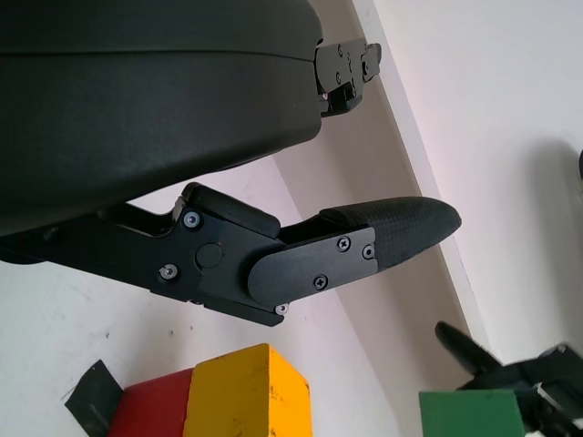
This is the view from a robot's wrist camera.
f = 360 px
<question>Depth of point (x=117, y=406) from the viewer?
Options: 33.4cm | 61.5cm | 18.2cm</question>
<answer>18.2cm</answer>
